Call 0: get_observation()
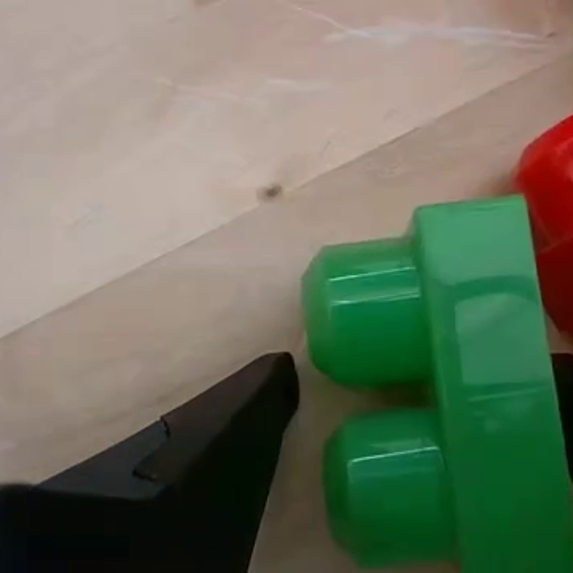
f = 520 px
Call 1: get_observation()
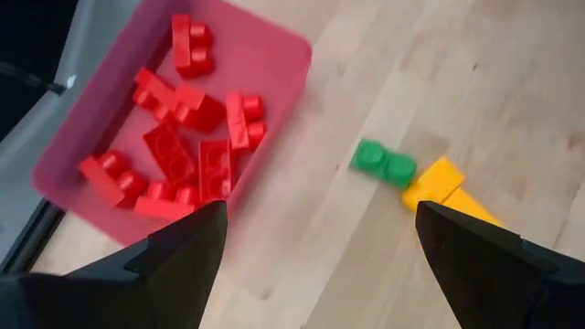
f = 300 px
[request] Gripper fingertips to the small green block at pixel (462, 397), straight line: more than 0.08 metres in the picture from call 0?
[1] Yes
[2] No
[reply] 2
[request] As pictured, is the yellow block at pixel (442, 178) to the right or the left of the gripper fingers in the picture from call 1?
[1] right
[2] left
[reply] 1
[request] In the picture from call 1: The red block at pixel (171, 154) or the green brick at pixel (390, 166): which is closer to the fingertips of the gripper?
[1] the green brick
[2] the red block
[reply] 1
